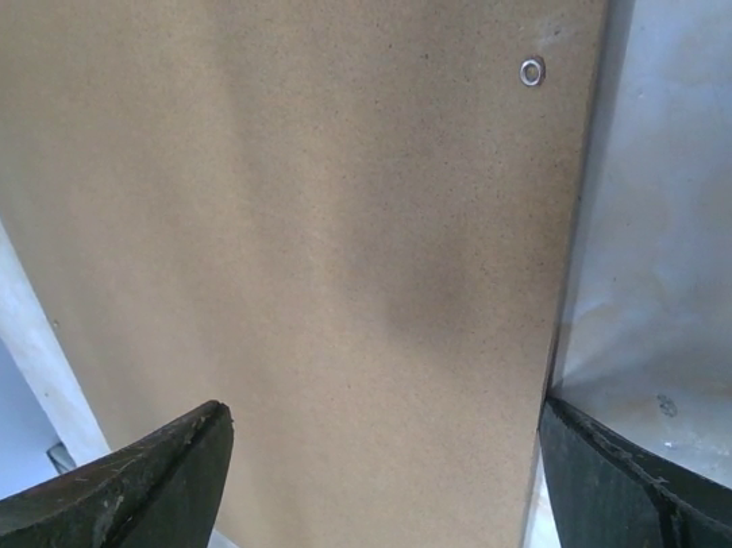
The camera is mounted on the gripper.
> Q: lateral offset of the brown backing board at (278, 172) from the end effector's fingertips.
Left by 2.9 cm
